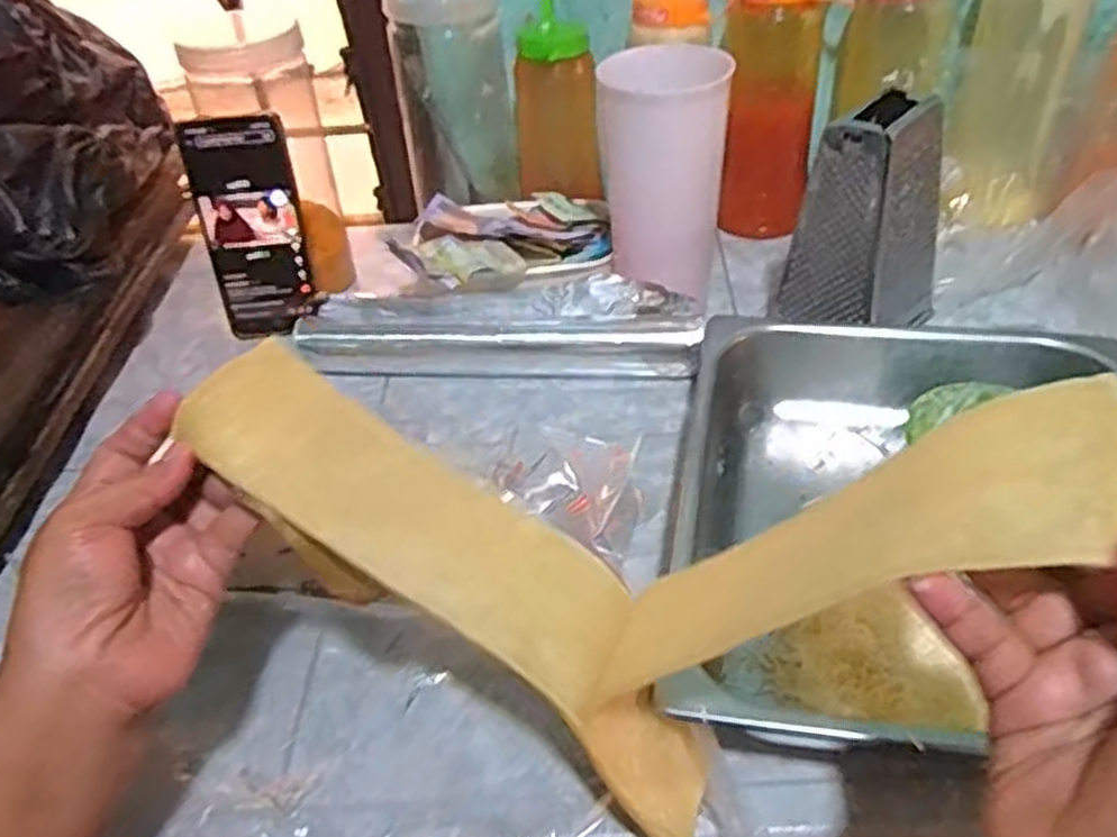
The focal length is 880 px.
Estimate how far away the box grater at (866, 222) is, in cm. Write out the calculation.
Edge pixels: (887, 90), (887, 327)
Actual size across the view: about 16.8 cm
Apparent size = 327 - 90 = 237 px
Depth = focal length * actual size / apparent size = 880 * 16.8 / 237 = 62.4 cm
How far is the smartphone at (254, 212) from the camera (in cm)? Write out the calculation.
Edge pixels: (224, 116), (281, 334)
Actual size across the view: about 17.5 cm
Apparent size = sqrt((281 - 224)^2 + (334 - 116)^2) = 225 px
Depth = focal length * actual size / apparent size = 880 * 17.5 / 225 = 68.4 cm
